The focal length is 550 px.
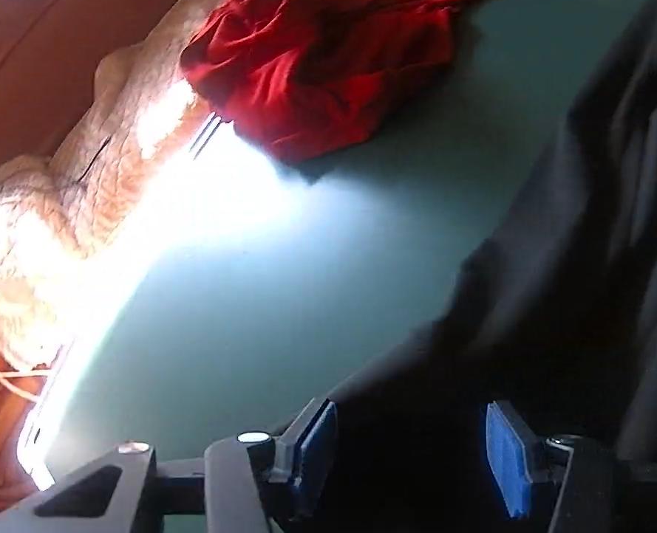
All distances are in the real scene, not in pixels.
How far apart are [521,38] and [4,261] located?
72.9cm

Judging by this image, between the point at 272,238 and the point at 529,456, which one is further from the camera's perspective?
the point at 272,238

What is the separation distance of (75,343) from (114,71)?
73.0cm

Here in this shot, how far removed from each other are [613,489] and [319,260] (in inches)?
10.41

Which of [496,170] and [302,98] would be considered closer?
[496,170]

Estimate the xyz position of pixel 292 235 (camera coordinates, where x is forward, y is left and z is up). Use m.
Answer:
(0.355, 0.023, 0.020)

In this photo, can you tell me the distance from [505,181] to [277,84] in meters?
0.18

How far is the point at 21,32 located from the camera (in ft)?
3.35

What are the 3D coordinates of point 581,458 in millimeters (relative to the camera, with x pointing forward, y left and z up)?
(82, -42, -32)

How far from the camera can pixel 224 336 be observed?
344 mm

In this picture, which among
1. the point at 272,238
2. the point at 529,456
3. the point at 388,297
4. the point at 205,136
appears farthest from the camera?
the point at 205,136

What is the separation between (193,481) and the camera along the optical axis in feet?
0.29

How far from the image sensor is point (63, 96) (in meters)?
1.09

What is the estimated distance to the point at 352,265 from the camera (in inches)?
12.35

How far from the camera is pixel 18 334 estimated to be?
717 millimetres

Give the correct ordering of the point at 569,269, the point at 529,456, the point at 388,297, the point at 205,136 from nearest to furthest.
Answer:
the point at 529,456, the point at 569,269, the point at 388,297, the point at 205,136

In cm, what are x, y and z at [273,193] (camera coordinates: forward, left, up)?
(38.7, 3.9, 5.1)

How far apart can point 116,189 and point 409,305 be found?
0.63 metres

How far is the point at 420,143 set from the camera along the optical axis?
1.096ft

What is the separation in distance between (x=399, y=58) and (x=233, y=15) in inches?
5.72

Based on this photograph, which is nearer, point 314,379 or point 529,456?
point 529,456

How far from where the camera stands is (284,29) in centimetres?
38.8

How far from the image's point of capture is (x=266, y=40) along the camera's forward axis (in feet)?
1.29
